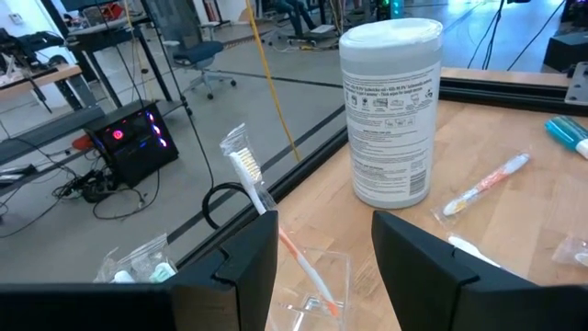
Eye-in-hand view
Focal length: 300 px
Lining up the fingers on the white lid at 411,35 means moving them 100 mm to the right and 79 mm up.
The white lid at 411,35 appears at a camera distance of 287 mm.
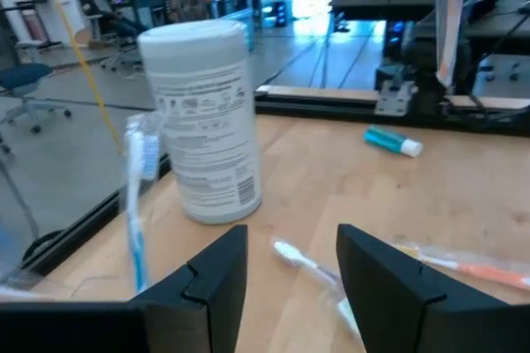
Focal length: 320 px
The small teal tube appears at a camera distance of 502 mm.
